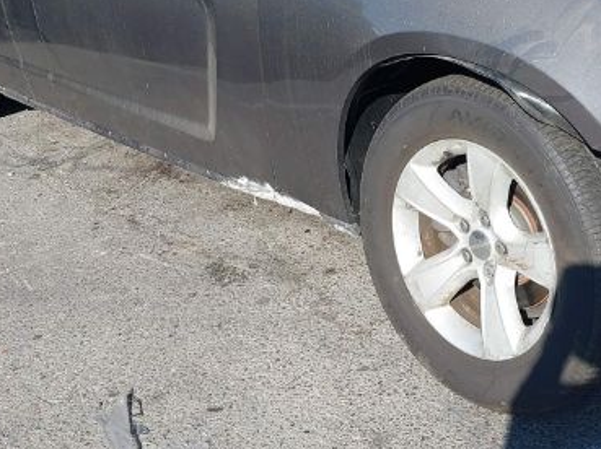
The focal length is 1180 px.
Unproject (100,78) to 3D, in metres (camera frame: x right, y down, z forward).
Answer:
(-0.67, -0.50, 4.04)

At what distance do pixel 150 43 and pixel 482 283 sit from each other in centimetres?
140

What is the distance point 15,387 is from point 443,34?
61.9 inches

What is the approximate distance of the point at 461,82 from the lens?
2808mm

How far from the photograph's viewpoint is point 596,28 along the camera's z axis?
2469mm

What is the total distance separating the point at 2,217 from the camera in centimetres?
453

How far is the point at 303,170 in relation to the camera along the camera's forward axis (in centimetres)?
336

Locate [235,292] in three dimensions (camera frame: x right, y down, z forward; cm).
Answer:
(-20, 21, 377)

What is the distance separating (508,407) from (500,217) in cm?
47

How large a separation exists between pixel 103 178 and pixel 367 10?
6.93ft

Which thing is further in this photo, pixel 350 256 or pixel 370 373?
pixel 350 256

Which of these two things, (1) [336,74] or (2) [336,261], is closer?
(1) [336,74]

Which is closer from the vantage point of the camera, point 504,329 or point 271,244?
point 504,329

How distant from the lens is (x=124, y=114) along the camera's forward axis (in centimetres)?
401

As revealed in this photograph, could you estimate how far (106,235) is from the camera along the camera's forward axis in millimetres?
4274

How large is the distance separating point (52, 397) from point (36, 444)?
22 centimetres

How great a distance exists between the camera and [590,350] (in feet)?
8.78

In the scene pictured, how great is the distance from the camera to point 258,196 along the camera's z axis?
361 centimetres

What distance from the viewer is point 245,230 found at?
4180 millimetres

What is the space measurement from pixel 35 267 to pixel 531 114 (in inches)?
81.3

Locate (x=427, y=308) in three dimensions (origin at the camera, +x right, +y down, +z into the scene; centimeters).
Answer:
(33, 22, 307)
